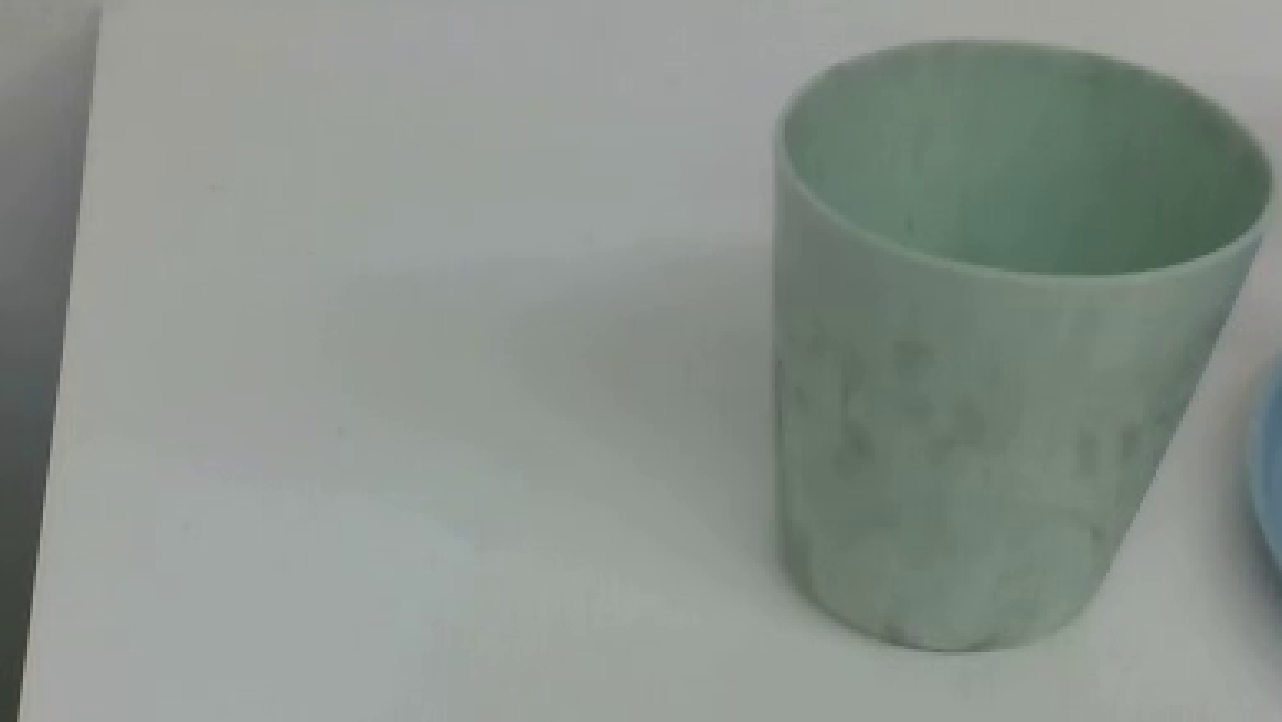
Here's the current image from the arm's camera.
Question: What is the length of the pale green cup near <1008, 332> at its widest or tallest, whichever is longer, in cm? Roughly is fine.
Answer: Approximately 11 cm.

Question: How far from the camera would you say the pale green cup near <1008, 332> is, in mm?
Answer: Approximately 309 mm.

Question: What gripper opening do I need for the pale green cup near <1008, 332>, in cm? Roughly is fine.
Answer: Approximately 7 cm.

